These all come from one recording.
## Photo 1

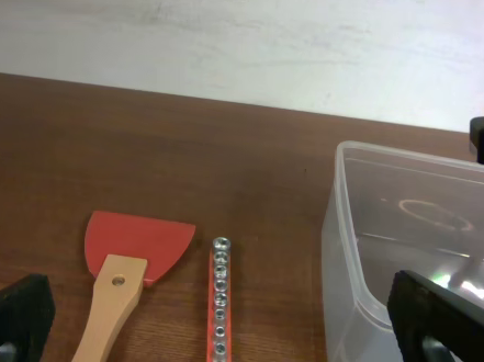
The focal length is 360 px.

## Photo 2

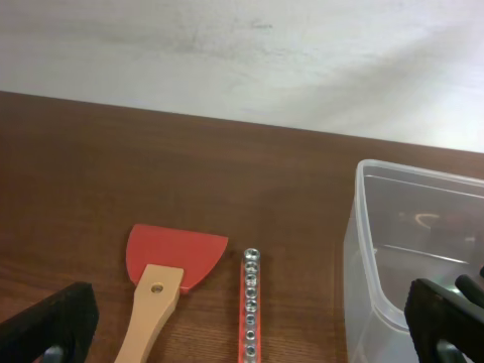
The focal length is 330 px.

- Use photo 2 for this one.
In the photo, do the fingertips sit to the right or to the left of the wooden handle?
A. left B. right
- B
